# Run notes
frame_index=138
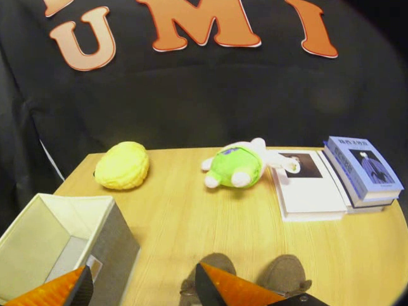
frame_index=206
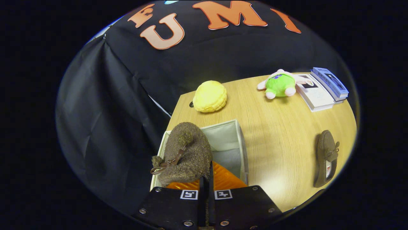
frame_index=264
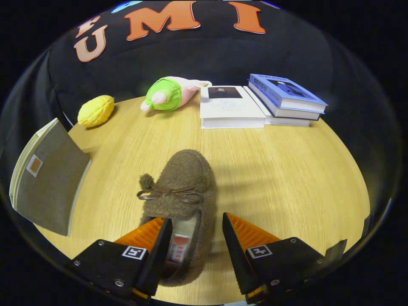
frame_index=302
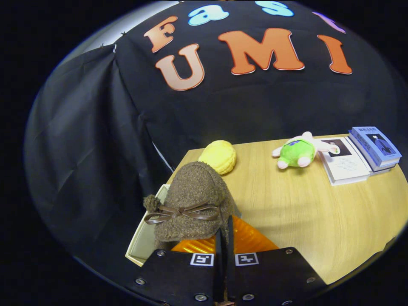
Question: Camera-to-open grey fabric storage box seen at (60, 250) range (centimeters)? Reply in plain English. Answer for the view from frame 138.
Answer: Roughly 33.8 centimeters.

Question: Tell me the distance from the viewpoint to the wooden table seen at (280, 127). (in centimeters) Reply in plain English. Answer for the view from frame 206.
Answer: About 30.6 centimeters.

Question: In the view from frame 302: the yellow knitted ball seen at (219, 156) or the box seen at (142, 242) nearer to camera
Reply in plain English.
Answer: The box is nearer the lens.

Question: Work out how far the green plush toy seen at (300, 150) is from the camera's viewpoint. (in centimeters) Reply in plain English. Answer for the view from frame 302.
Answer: Somewhere near 36.3 centimeters.

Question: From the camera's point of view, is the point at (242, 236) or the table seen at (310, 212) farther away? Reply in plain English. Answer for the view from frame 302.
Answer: That would be the table seen at (310, 212).

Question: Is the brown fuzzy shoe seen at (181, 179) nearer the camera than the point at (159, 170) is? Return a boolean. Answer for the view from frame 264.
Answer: True

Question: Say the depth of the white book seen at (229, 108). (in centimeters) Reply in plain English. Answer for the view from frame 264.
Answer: 34.9 centimeters, roughly.

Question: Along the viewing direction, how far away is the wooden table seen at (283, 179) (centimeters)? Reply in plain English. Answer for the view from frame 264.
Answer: 23.0 centimeters from the camera.

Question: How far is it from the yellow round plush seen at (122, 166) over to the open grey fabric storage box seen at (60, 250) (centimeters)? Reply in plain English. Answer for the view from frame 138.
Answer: Just about 29.7 centimeters.

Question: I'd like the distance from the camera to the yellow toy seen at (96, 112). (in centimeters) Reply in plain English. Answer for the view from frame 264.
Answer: 38.4 centimeters.

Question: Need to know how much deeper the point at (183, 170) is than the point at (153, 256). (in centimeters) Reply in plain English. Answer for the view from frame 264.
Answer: 11.9 centimeters.

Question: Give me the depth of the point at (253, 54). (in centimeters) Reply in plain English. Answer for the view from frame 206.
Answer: 47.2 centimeters, roughly.

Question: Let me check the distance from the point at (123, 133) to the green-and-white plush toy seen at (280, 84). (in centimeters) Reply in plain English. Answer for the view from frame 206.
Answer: Approximately 100.6 centimeters.

